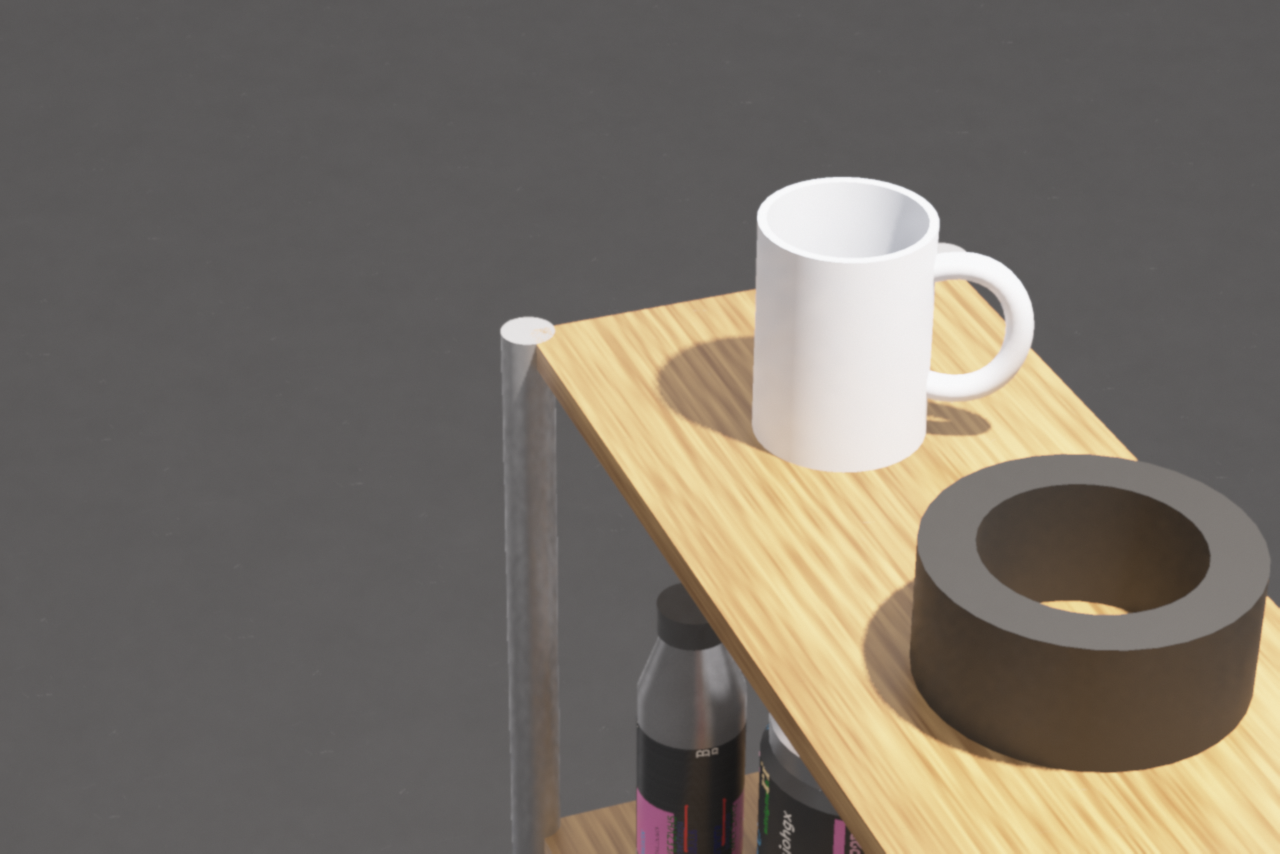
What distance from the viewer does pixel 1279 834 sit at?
3.116 feet

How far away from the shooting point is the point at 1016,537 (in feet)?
3.40

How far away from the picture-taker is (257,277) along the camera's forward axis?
281.0 centimetres

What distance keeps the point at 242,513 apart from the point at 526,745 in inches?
47.30

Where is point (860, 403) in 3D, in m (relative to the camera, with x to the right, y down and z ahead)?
(0.080, -0.009, 1.110)

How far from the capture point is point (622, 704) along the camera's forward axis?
2262 millimetres

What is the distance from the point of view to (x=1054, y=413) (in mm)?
1161

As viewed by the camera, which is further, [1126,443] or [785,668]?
[1126,443]

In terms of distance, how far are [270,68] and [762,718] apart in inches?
47.48

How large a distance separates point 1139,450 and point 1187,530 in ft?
5.14

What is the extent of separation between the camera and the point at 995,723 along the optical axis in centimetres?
97.9

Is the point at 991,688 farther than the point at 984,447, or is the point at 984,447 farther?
the point at 984,447

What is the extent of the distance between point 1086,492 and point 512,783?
1.254 feet

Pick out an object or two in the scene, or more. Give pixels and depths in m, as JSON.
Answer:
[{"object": "bottle", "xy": [689, 737], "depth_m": 1.249}]

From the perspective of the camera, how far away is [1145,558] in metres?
1.04

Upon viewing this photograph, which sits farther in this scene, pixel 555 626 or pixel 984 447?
pixel 555 626

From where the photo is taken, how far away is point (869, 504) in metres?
1.11

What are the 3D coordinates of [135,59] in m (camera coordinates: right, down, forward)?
(-0.527, -0.384, 3.207)
